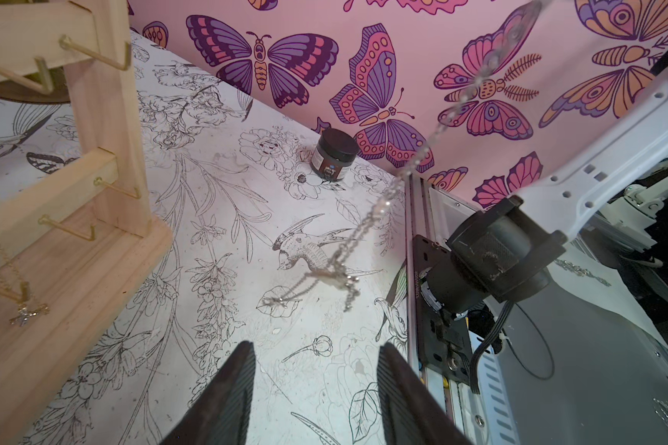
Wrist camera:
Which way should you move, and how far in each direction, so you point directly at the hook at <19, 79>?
You'd go 13.4 centimeters to the left and 8.5 centimeters up.
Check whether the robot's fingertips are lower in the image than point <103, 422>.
No.
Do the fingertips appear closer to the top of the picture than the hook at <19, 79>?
No.
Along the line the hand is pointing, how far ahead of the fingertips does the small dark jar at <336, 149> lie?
The small dark jar at <336, 149> is 35.2 centimeters ahead.
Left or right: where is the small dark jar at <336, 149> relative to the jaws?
Right, that's it.
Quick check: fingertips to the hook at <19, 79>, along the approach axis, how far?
Roughly 6.6 centimeters.
